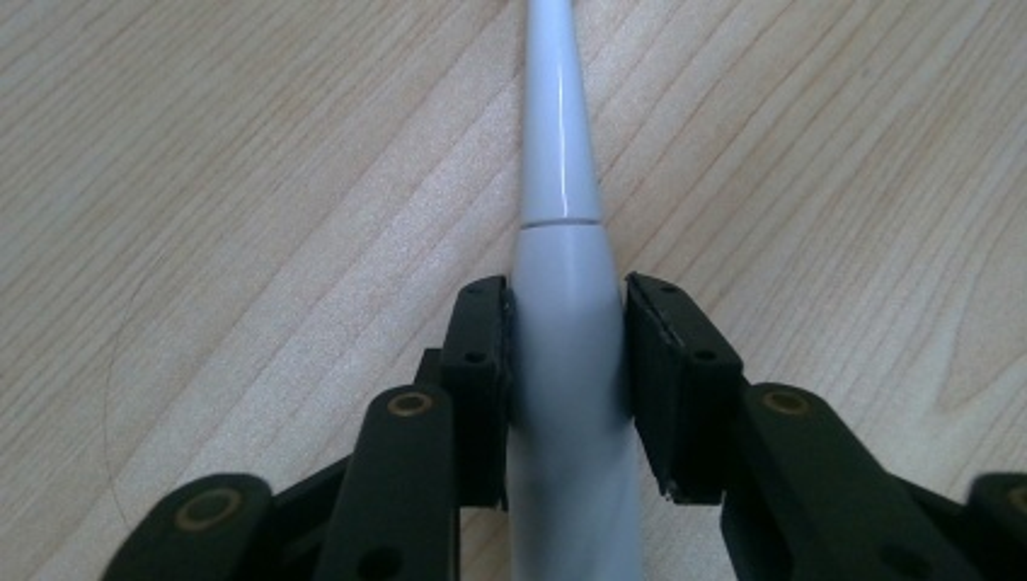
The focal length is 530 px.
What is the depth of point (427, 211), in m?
0.11
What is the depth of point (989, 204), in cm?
11.8
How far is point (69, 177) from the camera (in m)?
0.11
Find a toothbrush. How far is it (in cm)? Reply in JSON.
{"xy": [572, 468], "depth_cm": 8.4}
